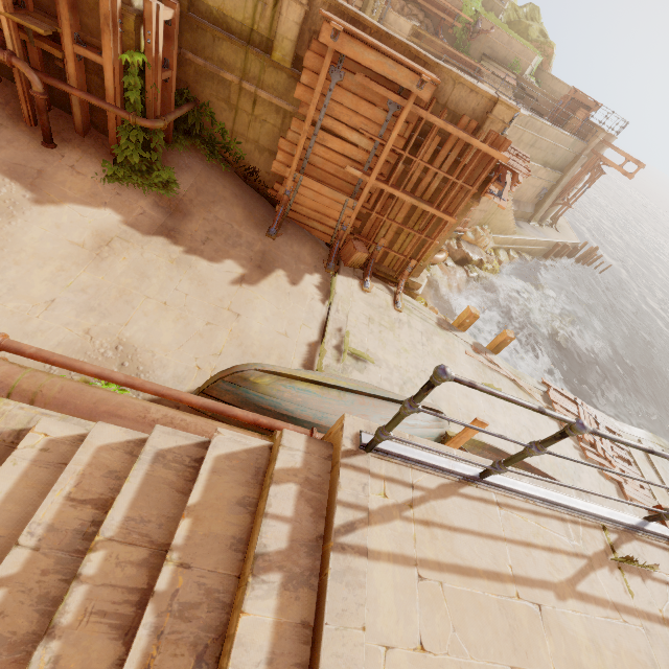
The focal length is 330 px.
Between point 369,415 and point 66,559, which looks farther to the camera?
point 369,415

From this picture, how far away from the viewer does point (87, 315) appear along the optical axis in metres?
5.69

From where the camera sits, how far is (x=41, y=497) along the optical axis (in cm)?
255

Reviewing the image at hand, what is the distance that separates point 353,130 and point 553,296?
73.9ft

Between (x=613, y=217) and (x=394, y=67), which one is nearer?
(x=394, y=67)

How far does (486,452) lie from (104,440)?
825 centimetres

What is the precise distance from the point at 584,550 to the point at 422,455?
1.61m

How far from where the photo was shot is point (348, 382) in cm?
633

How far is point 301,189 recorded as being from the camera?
30.6 feet

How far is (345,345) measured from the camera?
8.19 meters

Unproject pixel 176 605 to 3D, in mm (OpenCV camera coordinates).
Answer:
(-918, 1572, 1938)

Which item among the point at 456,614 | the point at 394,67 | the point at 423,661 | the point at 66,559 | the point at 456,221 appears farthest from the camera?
the point at 456,221

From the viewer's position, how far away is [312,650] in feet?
5.94

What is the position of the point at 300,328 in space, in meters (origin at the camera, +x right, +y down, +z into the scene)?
(-0.79, -0.13, 7.81)

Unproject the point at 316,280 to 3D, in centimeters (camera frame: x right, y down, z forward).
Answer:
(-50, -147, 915)

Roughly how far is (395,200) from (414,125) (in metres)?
1.79

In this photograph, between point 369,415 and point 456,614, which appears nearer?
point 456,614

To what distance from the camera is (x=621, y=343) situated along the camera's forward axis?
25.3 meters

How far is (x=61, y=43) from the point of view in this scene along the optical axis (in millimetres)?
6156

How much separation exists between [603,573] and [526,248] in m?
27.3

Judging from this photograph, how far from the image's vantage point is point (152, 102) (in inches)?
274

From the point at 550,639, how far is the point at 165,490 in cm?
283

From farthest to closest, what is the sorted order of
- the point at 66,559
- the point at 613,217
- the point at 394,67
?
the point at 613,217 → the point at 394,67 → the point at 66,559
